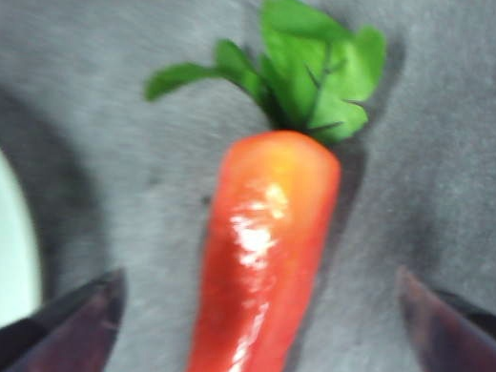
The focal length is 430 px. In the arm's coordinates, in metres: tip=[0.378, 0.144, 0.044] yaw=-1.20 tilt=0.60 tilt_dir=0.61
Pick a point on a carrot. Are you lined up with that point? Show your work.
Carrot: pixel (261, 256)
Where the gripper would land, going straight down: (263, 279)
Error right in the image ≈ 0.000 m
Error up in the image ≈ 0.006 m
Image right, in the arm's axes = (cos(yaw), sin(yaw)) = (cos(-1.20), sin(-1.20)) = (0.362, -0.932)
Image up, in the arm's axes = (-sin(yaw), cos(yaw)) = (0.932, 0.362)
Move = error right × image right + error up × image up = 0.000 × (0.362, -0.932) + 0.006 × (0.932, 0.362) = (0.006, 0.002) m
New position = tip + move = (0.378, 0.144) + (0.006, 0.002) = (0.384, 0.146) m
Length of the move = √(0.006² + 0.002²) = 0.006 m
Lined up (within 0.02 m)? 0.006 < 0.02, so yes
